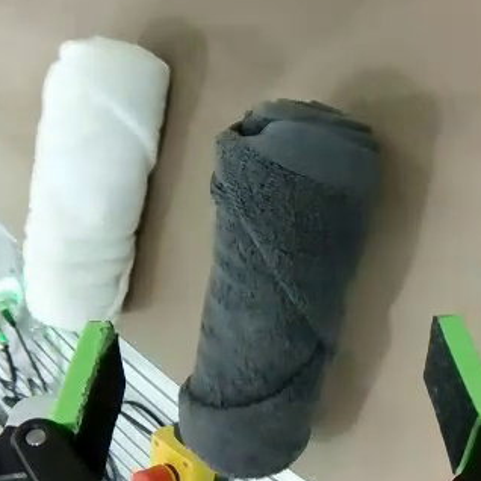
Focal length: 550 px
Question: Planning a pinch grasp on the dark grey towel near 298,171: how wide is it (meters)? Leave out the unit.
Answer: 0.067

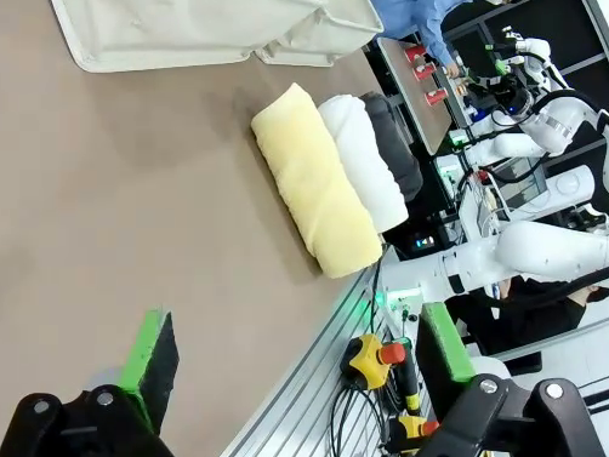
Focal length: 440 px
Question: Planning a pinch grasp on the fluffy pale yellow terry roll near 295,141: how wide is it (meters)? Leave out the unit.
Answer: 0.075

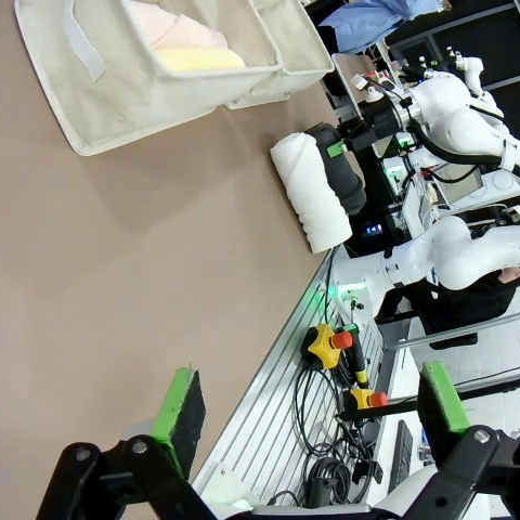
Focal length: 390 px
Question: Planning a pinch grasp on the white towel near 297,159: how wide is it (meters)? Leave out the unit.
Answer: 0.069

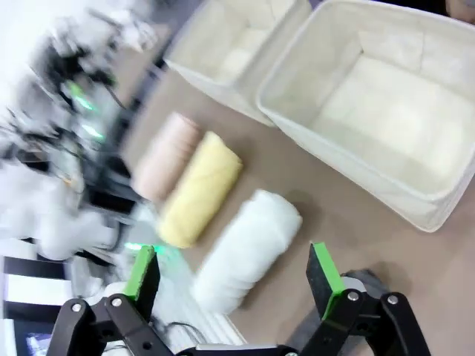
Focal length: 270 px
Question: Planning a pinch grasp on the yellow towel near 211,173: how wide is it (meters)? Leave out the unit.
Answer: 0.092

